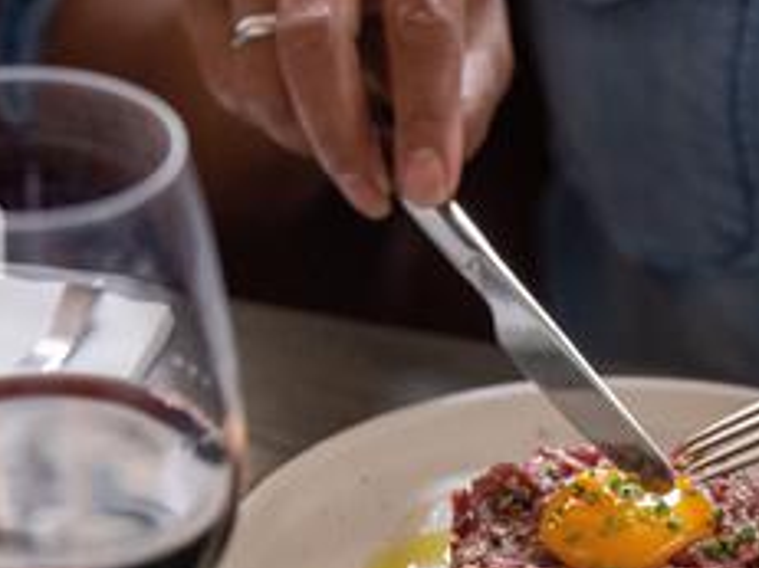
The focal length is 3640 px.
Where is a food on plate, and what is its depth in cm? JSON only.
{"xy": [658, 563], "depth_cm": 91.0}
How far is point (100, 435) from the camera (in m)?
0.73
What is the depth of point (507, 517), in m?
0.94
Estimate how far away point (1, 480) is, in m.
0.72
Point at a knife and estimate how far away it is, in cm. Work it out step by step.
Pixel: (543, 346)
Edge pixels: (409, 201), (662, 487)
Apparent size = sqrt((662 - 409)^2 + (487 - 201)^2) = 382 px
Actual size: about 10.0 cm
Depth = focal length * actual size / apparent size = 3640 * 10.0 / 382 = 95.3 cm
